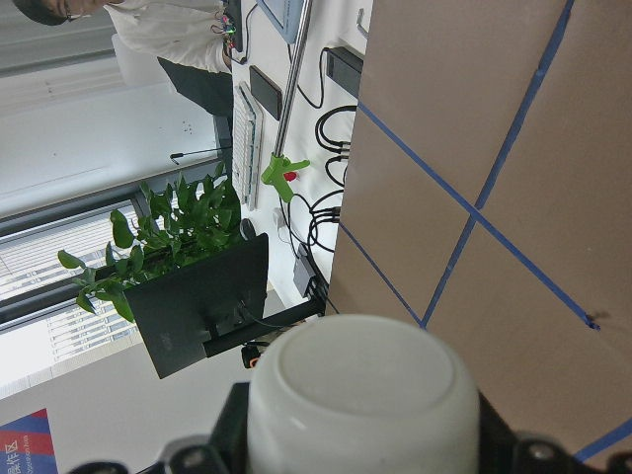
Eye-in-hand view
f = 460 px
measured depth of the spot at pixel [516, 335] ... 20.3 inches
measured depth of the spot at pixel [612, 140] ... 13.8 inches
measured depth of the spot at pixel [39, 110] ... 125.5 inches
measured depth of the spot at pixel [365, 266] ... 31.0 inches
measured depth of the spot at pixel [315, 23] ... 31.6 inches
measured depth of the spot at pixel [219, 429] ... 4.8 inches
